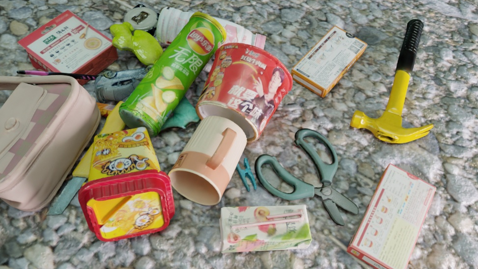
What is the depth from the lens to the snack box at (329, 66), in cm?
84.0
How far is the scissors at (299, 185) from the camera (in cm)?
69.9
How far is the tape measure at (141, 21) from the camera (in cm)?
86.3
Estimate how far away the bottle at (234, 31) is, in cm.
83.5
